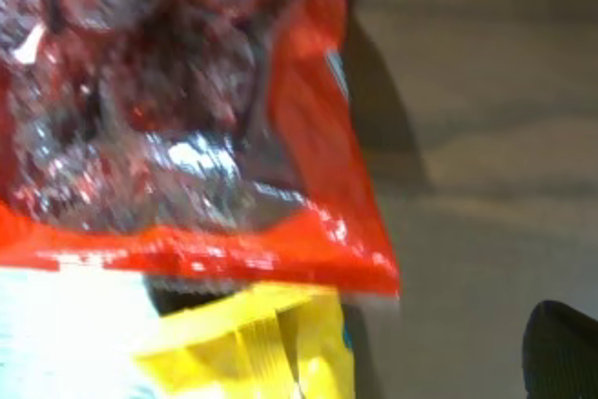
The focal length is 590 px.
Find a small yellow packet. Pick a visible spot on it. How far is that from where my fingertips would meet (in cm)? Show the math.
Where the fingertips would meet: at (224, 351), depth ≈ 9.5 cm
Small yellow packet: at (245, 361), depth ≈ 16.7 cm
Forward = object depth − fingertip depth = 16.7 − 9.5 = 7.2 cm
Right of the fingertips ≈ 0.6 cm
Down from the fingertips ≈ 2.9 cm
Total distance = √(forward² + right² + down²) = √(7.2² + 0.6² + 2.9²) = 7.8 cm
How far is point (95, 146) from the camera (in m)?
0.134
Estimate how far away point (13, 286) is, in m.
0.186
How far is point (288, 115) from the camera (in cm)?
13.0
